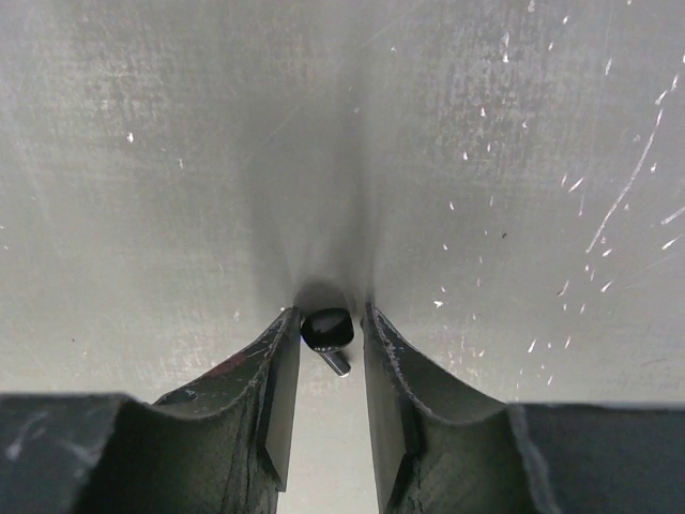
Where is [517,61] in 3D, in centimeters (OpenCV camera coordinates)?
(4.6, -5.3, 11.0)

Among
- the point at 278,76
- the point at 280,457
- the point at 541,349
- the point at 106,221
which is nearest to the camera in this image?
the point at 280,457

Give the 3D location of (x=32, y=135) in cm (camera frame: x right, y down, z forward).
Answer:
(-9.2, -3.7, 12.3)

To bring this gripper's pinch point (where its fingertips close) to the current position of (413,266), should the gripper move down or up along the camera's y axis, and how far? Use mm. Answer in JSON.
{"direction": "up", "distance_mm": 18}

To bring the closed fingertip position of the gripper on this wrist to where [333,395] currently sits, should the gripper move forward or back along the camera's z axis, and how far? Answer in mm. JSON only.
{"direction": "forward", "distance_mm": 22}

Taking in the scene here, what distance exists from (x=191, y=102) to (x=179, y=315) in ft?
0.25

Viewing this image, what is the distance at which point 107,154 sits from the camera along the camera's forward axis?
12.5 cm

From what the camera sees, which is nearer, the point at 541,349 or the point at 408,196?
the point at 408,196

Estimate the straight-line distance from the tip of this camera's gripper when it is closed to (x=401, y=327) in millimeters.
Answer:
26

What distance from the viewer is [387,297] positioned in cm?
14.7

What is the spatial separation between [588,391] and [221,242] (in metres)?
0.15

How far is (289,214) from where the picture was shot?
13.3 centimetres

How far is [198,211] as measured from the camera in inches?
5.26

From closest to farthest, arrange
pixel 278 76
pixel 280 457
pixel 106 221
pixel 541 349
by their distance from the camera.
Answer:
pixel 280 457 < pixel 278 76 < pixel 106 221 < pixel 541 349

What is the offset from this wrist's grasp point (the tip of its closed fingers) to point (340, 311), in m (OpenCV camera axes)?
(0.003, -0.002, 0.001)

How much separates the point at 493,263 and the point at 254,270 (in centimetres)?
8.1

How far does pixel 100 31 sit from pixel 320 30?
0.06 m

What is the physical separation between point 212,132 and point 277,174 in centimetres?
2.2

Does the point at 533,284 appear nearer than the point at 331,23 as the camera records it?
No

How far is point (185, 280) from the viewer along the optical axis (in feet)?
0.48

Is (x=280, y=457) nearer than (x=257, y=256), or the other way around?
(x=280, y=457)

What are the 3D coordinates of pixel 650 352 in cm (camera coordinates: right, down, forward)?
(11.5, 3.5, 15.5)

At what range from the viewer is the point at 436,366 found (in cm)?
9.4

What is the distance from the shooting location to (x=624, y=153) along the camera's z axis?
0.396ft

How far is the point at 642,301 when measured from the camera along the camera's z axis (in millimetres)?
145

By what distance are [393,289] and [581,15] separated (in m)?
0.09

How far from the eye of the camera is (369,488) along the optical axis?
0.662ft
